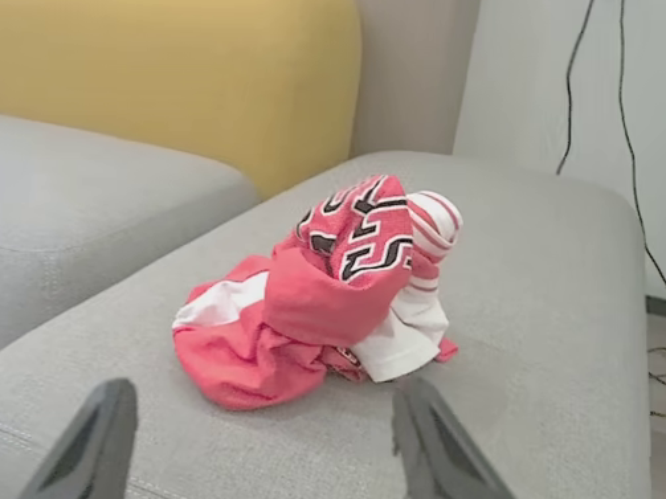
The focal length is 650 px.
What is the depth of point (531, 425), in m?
0.483
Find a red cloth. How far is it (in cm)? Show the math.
Position in the image: (260, 355)
Edge pixels: (197, 386), (412, 240)
Apparent span = √((412 − 197)² + (386 − 240)²) = 260 px
Real span ≈ 18.4 cm
Depth = focal length × real span / apparent span = 650 × 18.4 / 260 = 46.0 cm
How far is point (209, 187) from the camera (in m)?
1.068
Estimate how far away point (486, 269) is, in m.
0.736
